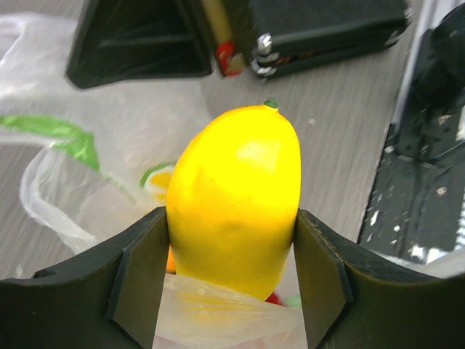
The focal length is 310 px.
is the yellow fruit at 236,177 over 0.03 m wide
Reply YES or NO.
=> YES
